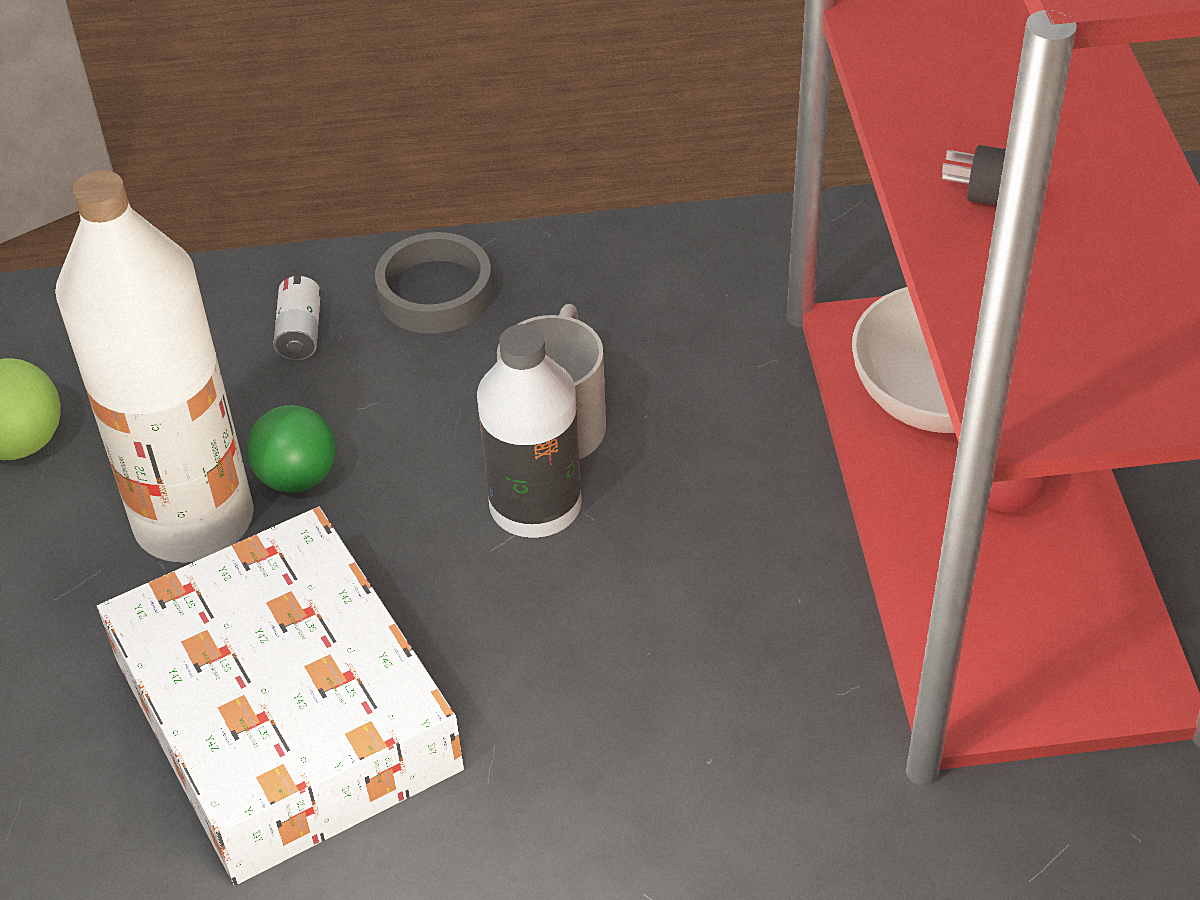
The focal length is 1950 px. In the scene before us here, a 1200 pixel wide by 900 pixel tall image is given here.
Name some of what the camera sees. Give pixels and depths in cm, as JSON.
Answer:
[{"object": "box", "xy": [281, 692], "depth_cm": 123.3}]

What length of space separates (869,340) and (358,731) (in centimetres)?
49.7

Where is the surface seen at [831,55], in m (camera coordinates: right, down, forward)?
(0.159, -0.271, 1.341)

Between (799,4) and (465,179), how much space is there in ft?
2.35

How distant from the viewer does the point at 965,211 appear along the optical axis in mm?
1168

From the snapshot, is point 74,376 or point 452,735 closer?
point 452,735

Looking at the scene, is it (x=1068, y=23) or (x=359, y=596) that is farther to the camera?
(x=359, y=596)

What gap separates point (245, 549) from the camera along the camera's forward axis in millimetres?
1312

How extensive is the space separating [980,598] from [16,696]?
655mm

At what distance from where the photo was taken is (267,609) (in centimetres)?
127.7

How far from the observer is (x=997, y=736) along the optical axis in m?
1.25

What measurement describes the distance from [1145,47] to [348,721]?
247.8 centimetres

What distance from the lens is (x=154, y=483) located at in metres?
1.32

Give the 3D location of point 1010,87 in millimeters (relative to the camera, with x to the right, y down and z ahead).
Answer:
(262, -231, 1246)

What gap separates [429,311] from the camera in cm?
151.7

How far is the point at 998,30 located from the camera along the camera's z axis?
1286mm

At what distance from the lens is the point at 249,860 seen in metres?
1.20
